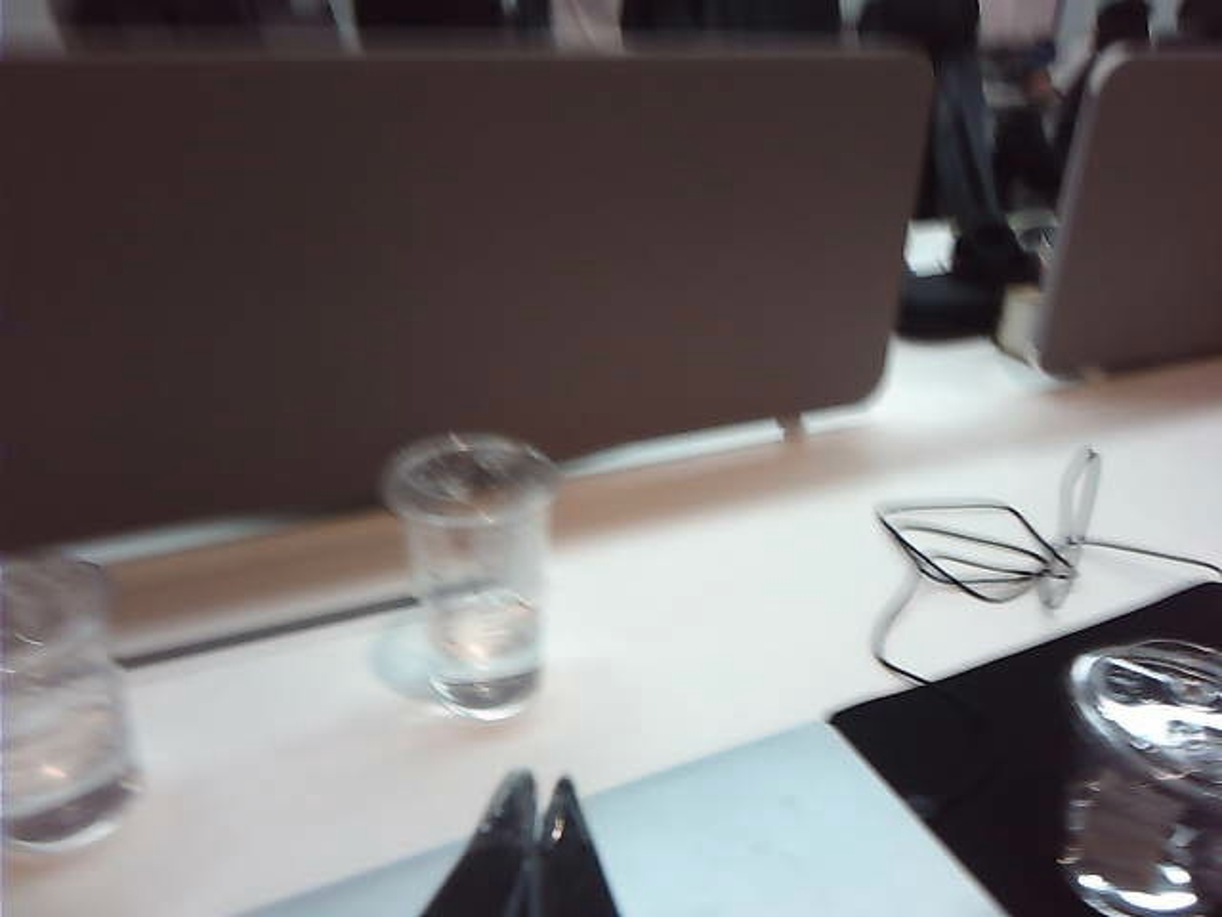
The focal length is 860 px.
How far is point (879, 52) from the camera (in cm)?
70.1
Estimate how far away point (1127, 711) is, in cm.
37.1
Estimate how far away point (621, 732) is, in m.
0.508
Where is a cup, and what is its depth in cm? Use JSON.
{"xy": [472, 495], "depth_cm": 46.3}
